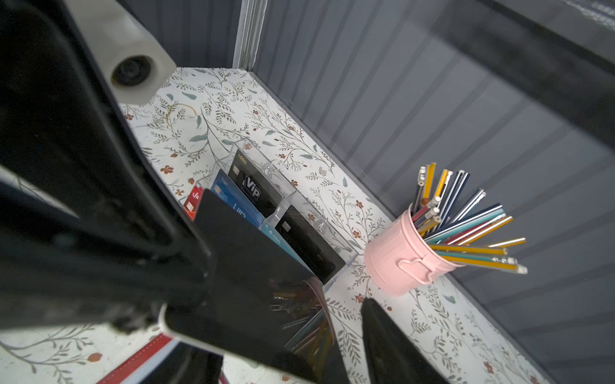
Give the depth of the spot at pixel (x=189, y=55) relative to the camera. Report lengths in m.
Around 0.572m.
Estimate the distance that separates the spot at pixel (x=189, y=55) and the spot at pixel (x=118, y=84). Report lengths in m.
I get 0.573m.
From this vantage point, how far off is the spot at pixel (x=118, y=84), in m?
0.109m.
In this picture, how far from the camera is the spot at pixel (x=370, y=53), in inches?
I'd estimate 17.1in.
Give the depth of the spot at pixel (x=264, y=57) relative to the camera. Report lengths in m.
Estimated at 0.641m.
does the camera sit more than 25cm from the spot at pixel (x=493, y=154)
yes
